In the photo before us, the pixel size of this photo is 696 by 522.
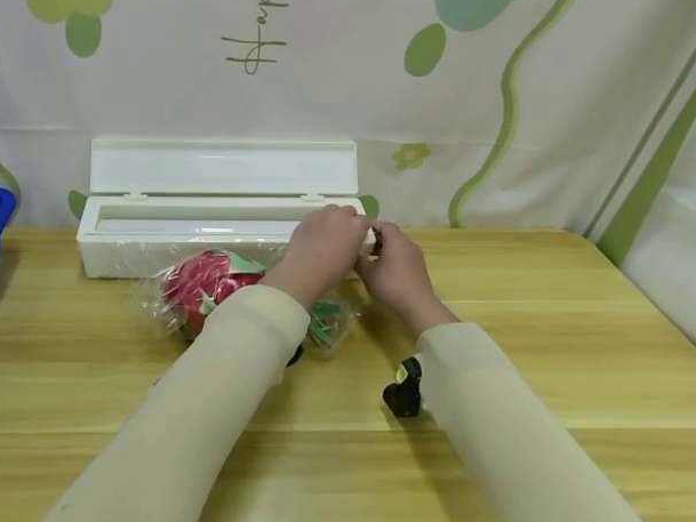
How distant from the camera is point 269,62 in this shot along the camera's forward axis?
584 mm

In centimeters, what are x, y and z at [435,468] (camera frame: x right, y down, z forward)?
(6.9, 19.7, 52.1)

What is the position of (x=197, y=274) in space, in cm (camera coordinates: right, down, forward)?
(-14.3, 1.6, 50.2)

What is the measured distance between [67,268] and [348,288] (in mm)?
348

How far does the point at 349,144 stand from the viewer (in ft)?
2.263

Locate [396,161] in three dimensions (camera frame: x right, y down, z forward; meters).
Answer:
(0.063, -0.146, 0.731)

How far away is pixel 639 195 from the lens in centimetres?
77.6

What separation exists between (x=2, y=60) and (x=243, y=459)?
1.705 ft

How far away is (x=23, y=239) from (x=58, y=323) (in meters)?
0.182

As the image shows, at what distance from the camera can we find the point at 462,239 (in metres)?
0.811

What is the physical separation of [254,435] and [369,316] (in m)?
0.209

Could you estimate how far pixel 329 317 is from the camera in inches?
24.38

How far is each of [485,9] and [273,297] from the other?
419 millimetres

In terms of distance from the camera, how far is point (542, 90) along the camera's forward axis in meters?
0.679

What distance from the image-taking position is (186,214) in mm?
640

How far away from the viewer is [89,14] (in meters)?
0.486

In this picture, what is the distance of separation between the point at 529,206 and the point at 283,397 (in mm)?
476

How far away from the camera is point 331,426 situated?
53.2 centimetres
